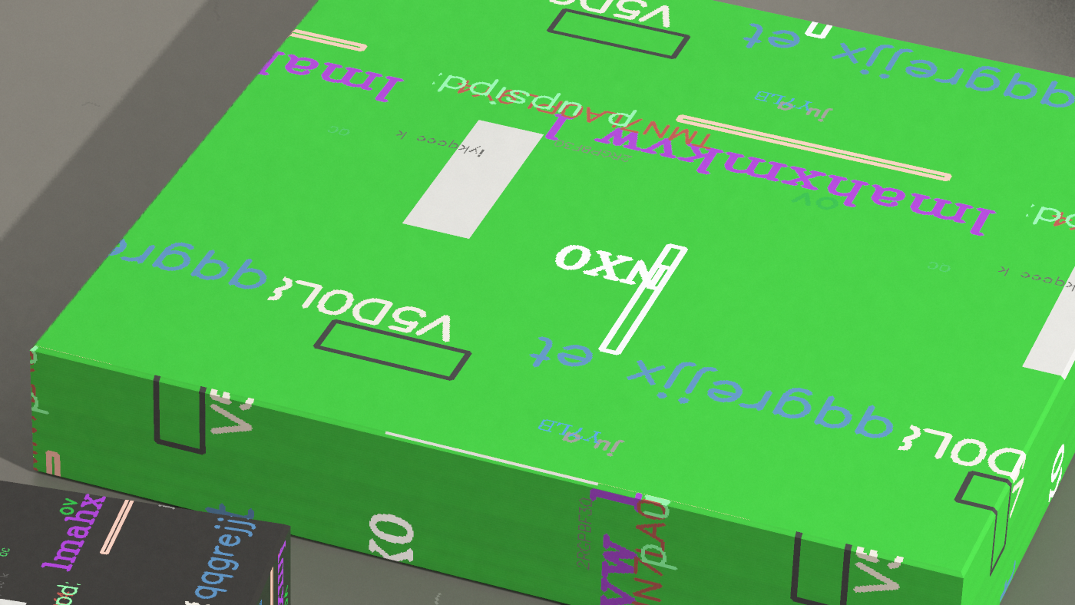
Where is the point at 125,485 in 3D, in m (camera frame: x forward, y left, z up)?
(0.988, 0.081, -0.036)

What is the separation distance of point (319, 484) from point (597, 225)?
0.090 meters

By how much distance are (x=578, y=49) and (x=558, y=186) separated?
5.5cm

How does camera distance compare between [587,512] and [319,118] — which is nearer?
[587,512]

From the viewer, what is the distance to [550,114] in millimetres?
1054

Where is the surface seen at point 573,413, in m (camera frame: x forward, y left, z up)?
(0.965, -0.007, -0.021)

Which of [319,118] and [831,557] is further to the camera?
[319,118]

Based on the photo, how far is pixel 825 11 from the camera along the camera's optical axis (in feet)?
3.783

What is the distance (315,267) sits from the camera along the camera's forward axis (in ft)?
3.293

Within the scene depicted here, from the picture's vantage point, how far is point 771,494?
94.5 centimetres

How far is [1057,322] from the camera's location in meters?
0.995

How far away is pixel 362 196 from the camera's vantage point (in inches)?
40.40

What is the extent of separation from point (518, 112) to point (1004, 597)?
160 millimetres

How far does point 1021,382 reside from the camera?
0.978 metres

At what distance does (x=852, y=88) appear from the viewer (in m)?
1.067

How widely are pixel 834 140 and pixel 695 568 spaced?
0.447ft

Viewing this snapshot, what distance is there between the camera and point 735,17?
109.0 centimetres

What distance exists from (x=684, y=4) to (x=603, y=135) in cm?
5.8

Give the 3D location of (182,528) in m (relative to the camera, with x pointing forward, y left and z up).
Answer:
(0.847, 0.060, -0.038)

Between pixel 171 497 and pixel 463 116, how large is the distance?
0.117 metres
